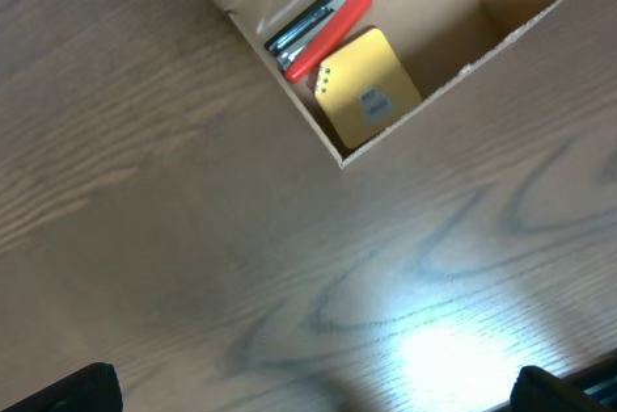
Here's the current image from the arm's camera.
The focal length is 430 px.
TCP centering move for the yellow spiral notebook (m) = 0.05 right; 0.02 up
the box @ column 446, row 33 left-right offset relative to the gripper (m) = 0.12 right
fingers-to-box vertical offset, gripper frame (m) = 0.07 up
